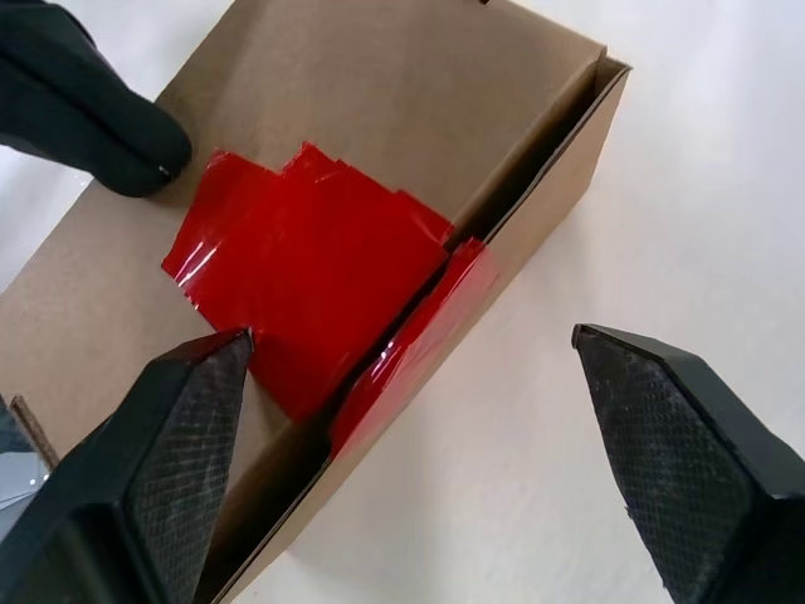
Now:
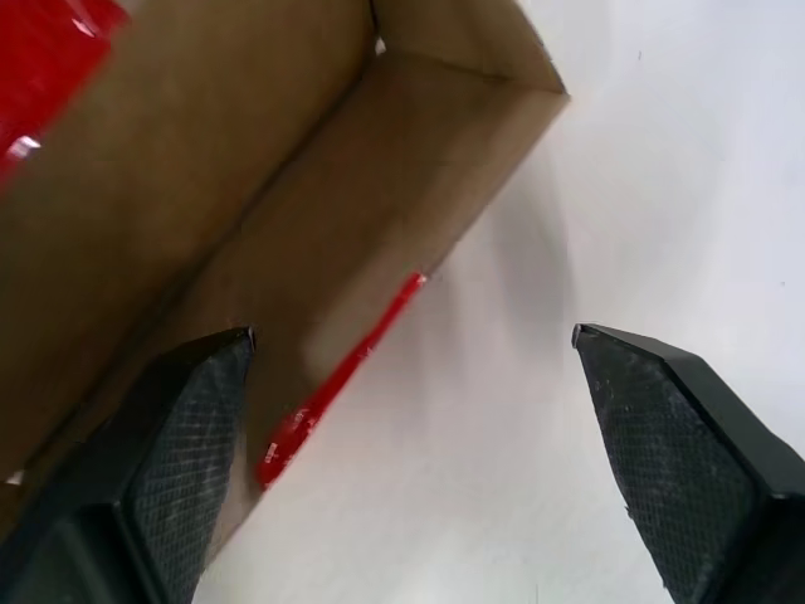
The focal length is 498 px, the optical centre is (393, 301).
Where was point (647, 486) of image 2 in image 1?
on the gripper
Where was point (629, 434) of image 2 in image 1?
on the gripper
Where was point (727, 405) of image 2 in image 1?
on the gripper
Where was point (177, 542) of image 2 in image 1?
on the gripper
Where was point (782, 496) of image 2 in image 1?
on the gripper
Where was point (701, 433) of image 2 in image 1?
on the gripper
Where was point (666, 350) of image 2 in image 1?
on the gripper
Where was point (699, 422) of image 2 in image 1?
on the gripper
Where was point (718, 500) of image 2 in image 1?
on the gripper
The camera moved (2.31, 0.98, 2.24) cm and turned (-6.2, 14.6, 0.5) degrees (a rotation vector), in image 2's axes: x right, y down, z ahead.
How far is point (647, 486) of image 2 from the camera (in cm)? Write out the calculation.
Same point in image 1: it moves with the camera, so can't triangulate
Depth by eye ≈ 7.7 cm
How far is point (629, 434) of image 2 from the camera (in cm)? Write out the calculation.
Same point in image 1: it moves with the camera, so can't triangulate
Depth by eye ≈ 8.2 cm
